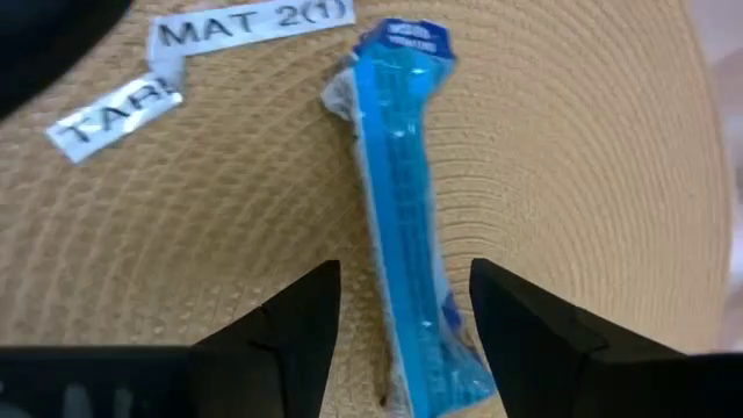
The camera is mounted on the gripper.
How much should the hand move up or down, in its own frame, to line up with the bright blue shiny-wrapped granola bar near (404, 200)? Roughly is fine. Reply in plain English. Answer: Estimate: 0.03 metres up.
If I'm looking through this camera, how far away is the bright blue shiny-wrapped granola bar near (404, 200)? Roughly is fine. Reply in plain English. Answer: It's roughly 0.09 metres from the lens.
